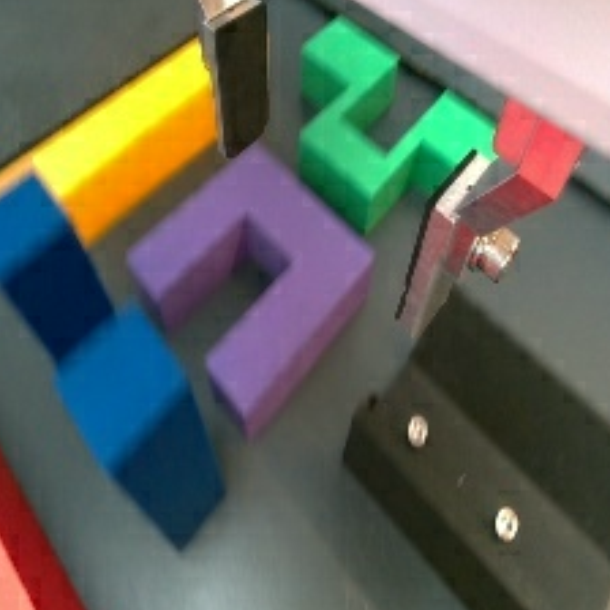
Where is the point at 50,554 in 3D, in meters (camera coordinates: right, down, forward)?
(-0.115, 0.085, 0.189)

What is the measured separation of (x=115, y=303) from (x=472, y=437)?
0.212 meters

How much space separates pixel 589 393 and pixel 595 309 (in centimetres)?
4.8

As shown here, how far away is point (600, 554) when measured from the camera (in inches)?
7.98

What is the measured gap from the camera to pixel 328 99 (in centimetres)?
32.8

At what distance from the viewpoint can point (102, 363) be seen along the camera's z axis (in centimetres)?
13.1

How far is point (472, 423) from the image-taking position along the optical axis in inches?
8.92

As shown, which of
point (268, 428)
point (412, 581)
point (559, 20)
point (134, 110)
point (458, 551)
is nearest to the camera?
point (559, 20)

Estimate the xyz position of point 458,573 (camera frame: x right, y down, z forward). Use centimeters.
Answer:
(6.5, 8.6, 18.3)

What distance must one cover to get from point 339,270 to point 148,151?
143 mm

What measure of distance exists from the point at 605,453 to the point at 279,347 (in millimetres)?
156

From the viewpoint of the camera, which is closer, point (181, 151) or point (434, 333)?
point (434, 333)

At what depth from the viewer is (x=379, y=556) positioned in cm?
20.5

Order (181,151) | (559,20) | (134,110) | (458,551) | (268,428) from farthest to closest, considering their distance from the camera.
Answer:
(181,151)
(134,110)
(268,428)
(458,551)
(559,20)

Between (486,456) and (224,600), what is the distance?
0.139 metres

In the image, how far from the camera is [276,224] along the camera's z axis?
0.248 m

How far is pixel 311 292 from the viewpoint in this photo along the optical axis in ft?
0.752

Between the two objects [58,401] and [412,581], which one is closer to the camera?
[412,581]

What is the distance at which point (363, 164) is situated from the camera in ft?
0.889

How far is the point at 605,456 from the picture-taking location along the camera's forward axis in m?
0.198

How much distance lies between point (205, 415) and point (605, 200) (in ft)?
0.961

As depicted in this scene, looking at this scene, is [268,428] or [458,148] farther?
[458,148]

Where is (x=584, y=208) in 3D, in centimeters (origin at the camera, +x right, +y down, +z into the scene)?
(19.8, -5.1, 30.4)
